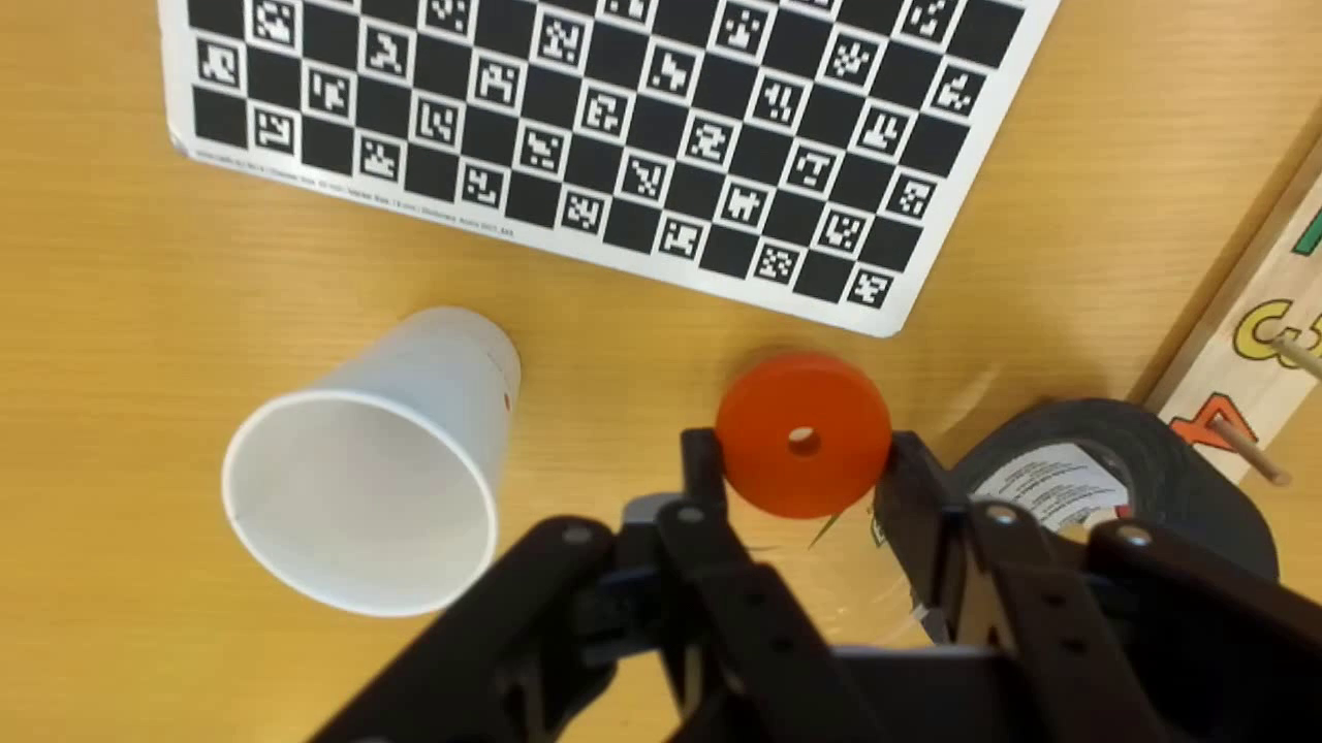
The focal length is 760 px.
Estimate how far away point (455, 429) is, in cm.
23.8
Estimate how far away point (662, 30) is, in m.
0.26
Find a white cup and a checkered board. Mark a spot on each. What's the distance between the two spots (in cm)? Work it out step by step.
White cup: pixel (365, 457), depth ≈ 30.8 cm
Checkered board: pixel (723, 146), depth ≈ 28.2 cm
Gap in the image plane ≈ 18.6 cm
Depth gap = 30.8 - 28.2 = 2.6 cm
Distance = sqrt(gap in the image plane^2 + depth gap^2) = sqrt(18.6^2 + 2.6^2) = 18.8 cm
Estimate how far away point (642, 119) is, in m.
0.28
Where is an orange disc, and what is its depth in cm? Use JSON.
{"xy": [806, 416], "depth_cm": 15.6}
